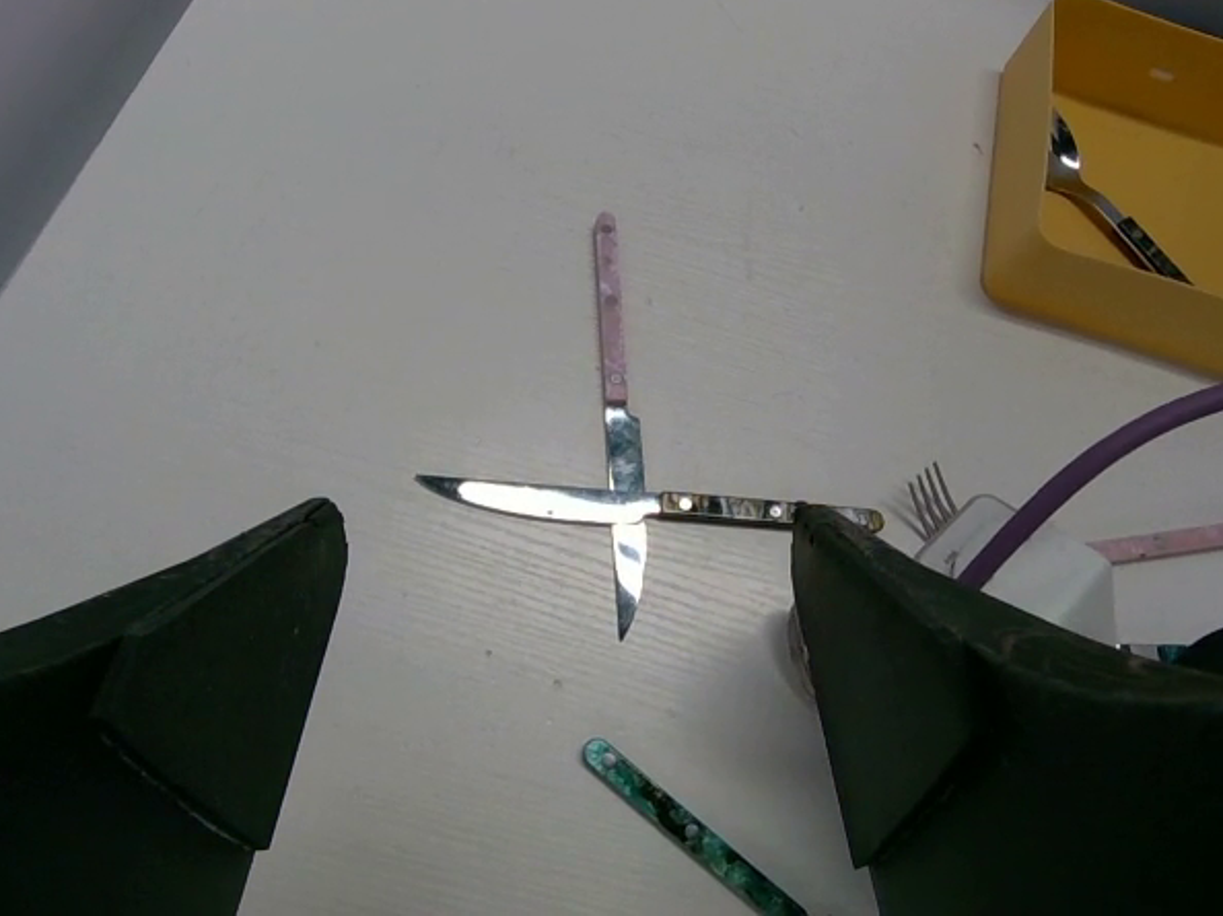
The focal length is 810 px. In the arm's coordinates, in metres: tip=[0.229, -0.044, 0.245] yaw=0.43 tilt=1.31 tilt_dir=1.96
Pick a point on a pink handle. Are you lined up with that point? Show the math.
Pink handle: at (606, 231)
Going straight down, the gripper lands at: (504, 679)
Error right in the image ≈ 0.044 m
Error up in the image ≈ 0.244 m
Image right, in the arm's axes = (cos(yaw), sin(yaw)) = (cos(0.43), sin(0.43)) = (0.909, 0.417)
Image up, in the arm's axes = (-sin(yaw), cos(yaw)) = (-0.417, 0.909)
Move = error right · image right + error up · image up = 0.044 · (0.909, 0.417) + 0.244 · (-0.417, 0.909) = (-0.062, 0.240) m
Target = tip + move = (0.229, -0.044) + (-0.062, 0.240) = (0.167, 0.196) m
Length of the move = √((-0.062)² + 0.240²) = 0.248 m
Lined up (within 0.02 m)? 0.248 ≥ 0.02, so no
